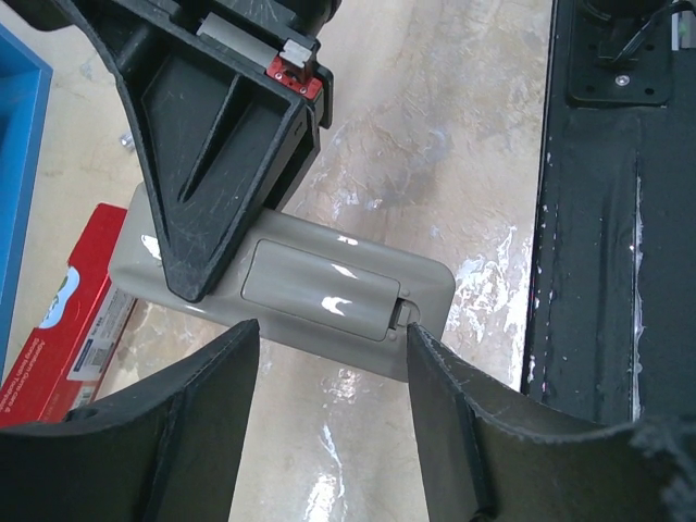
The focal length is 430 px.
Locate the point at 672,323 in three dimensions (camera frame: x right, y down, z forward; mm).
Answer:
(200, 37, 263)

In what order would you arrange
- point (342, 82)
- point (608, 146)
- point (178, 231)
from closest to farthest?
point (178, 231), point (608, 146), point (342, 82)

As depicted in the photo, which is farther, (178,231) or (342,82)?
(342,82)

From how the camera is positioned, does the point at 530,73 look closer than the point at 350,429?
No

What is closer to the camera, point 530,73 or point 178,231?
point 178,231

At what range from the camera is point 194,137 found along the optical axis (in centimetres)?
15.0

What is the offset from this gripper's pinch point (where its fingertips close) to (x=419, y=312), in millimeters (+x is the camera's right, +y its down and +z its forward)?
(32, -7, 7)

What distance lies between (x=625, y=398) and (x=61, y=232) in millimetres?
462

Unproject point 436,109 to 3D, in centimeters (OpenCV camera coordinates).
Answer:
(6.8, -12.9, 35.1)

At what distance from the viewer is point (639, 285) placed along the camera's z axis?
27.4cm

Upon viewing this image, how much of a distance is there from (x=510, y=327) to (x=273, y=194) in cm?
19.2

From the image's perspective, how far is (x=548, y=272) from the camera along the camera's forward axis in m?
0.292

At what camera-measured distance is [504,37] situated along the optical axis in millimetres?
362

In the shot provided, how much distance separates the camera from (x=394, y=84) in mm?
366

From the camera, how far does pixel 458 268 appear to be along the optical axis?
30.8 cm

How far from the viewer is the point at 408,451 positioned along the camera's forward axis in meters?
0.276

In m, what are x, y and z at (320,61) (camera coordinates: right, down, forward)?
(-0.032, -0.187, 0.388)

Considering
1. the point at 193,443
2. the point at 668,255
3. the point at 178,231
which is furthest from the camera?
the point at 668,255

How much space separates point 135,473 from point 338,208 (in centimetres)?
28.6

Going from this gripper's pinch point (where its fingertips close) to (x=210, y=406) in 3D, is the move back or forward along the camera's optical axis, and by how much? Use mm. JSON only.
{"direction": "back", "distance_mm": 51}

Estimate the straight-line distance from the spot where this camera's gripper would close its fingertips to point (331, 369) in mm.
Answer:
161

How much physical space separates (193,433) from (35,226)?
0.404 metres

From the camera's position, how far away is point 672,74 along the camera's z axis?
311mm

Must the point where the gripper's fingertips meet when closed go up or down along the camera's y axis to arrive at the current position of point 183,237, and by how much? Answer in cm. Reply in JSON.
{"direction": "up", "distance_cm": 3.4}

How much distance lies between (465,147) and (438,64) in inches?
3.38

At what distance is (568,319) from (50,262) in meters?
0.423

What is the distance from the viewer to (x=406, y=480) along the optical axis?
271 millimetres
